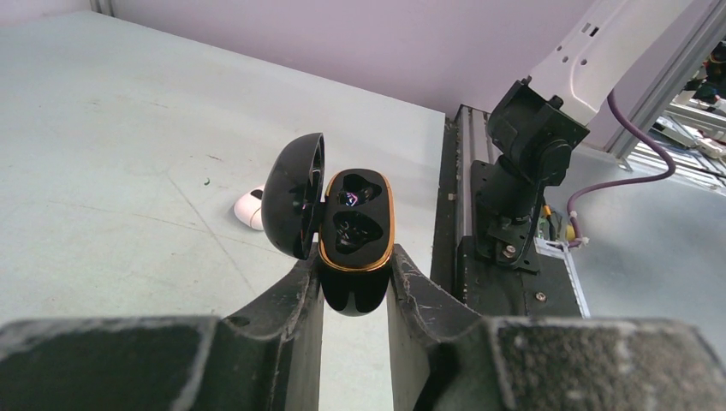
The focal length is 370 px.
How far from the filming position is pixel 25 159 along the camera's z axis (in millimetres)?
361

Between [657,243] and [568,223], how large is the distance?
0.431 feet

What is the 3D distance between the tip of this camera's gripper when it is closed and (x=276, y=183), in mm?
56

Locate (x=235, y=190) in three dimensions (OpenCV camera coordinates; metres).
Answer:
(-0.140, -0.017, 0.394)

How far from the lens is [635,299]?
0.392 m

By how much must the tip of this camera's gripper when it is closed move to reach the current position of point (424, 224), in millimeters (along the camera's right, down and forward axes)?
(69, 3, 270)

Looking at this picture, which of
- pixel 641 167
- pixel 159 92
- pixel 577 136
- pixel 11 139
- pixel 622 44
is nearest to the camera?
pixel 622 44

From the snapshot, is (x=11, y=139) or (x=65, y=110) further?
(x=65, y=110)

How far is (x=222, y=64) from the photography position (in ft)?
2.063

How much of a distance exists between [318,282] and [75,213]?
1.075 feet

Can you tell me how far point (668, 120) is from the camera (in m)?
0.843

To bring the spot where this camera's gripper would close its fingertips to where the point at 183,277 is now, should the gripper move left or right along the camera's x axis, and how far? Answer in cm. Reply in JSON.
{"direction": "left", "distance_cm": 14.7}

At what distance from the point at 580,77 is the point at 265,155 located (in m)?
0.345

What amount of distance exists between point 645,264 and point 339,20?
1.967 feet

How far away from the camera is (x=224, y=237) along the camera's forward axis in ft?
1.121

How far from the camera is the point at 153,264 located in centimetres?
30.3

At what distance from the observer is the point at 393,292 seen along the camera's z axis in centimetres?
10.3

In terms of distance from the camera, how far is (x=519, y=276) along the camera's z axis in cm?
37.7

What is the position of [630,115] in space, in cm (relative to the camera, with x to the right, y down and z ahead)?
(47.2, -16.3, 65.0)

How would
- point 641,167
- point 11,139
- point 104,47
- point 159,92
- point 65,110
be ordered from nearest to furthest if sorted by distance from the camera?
point 11,139, point 65,110, point 159,92, point 104,47, point 641,167

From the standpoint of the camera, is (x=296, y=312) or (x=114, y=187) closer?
(x=296, y=312)

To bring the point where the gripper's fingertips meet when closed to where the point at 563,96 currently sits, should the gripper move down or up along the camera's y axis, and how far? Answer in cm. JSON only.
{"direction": "up", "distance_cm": 11.9}

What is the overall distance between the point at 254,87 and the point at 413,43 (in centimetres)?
29.1

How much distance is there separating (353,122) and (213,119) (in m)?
0.202

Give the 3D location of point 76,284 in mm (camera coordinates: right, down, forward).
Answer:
(-218, 59, 275)

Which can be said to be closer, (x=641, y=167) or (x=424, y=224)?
(x=424, y=224)

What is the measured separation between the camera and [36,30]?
1.890ft
